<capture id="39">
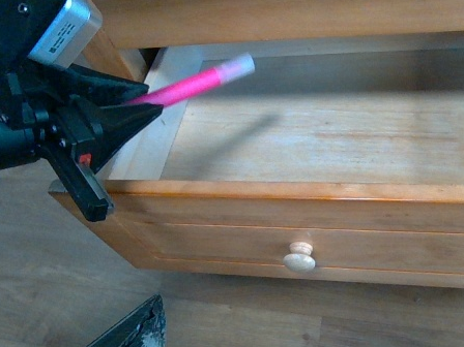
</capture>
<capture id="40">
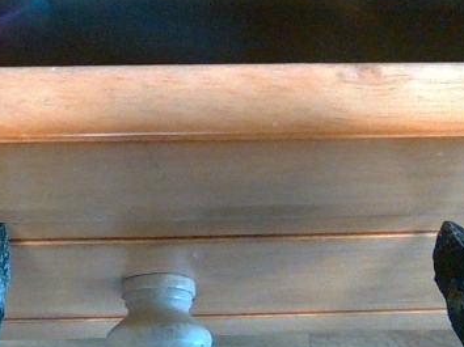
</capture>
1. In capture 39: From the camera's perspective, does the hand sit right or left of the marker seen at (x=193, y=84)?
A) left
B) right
B) right
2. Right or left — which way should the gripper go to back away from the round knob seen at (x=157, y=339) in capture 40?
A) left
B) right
B) right
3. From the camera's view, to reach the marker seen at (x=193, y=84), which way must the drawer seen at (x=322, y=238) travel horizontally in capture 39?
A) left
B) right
A) left
